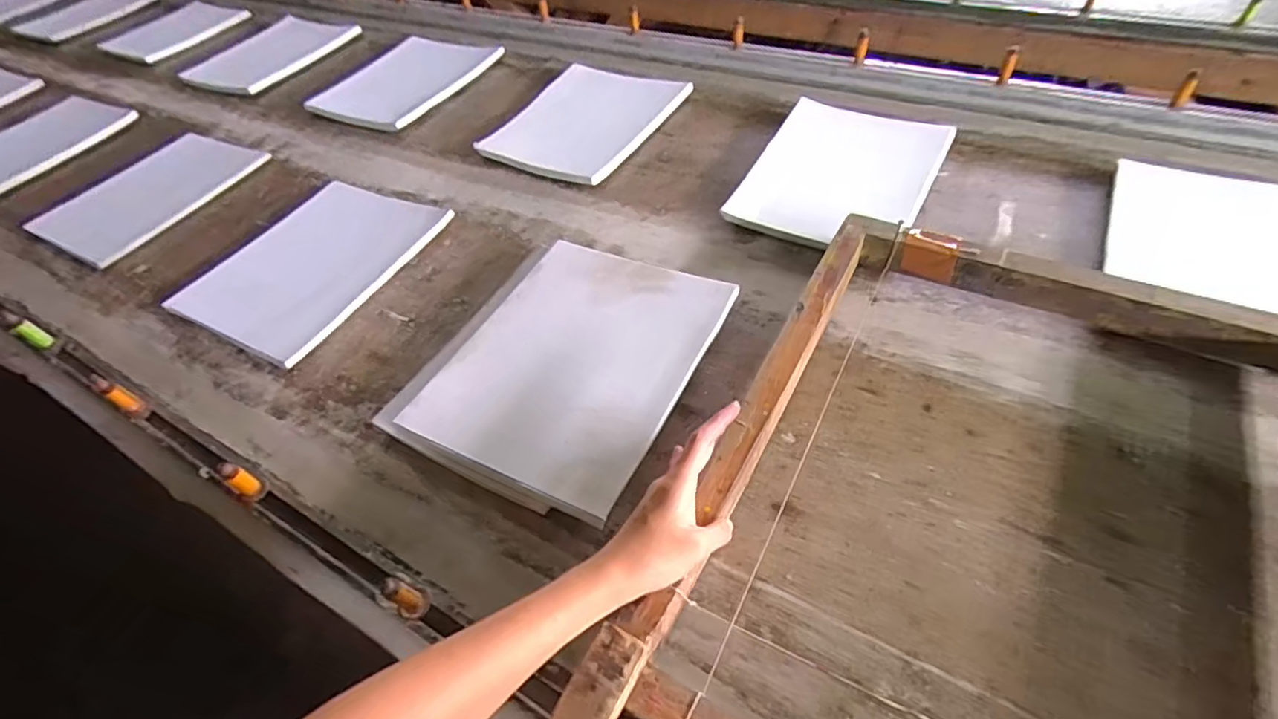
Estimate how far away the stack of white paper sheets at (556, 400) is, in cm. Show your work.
Edges: (623, 257), (486, 488)
Real size: about 25.8 cm
Size in the image = sqrt((623 - 486)^2 + (488 - 257)^2) = 269 px
Focal length: about 590 px
Depth = focal length * real size / size in the image = 590 * 25.8 / 269 = 56.6 cm
